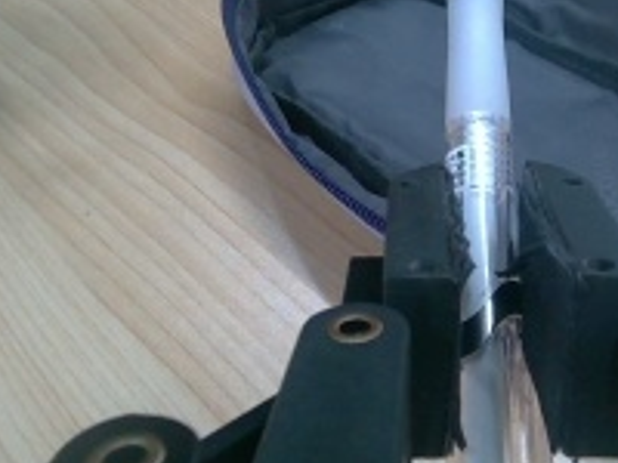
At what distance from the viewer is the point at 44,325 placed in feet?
0.705

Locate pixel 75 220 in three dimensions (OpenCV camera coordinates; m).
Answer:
(-0.075, -0.004, 0.238)

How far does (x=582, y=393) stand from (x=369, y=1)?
0.756 ft

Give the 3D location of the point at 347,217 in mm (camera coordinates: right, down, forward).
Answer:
(13, -5, 220)

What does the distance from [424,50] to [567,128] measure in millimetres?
64

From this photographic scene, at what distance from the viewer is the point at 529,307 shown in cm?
8.5

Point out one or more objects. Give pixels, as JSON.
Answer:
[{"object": "white translucent pen", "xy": [471, 75]}]

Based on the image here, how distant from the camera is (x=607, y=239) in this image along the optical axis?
0.246 ft

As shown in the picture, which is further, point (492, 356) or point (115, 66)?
point (115, 66)

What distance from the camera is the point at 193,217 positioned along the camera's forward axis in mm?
231

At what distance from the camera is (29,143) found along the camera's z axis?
26.5 centimetres

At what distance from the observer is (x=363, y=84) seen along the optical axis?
0.791 feet

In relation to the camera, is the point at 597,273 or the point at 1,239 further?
the point at 1,239

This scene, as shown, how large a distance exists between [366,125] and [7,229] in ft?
0.401

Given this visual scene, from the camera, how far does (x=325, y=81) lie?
24.2 centimetres

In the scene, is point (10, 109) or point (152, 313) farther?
point (10, 109)

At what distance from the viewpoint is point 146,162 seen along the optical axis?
250mm

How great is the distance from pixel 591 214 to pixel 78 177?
205 millimetres
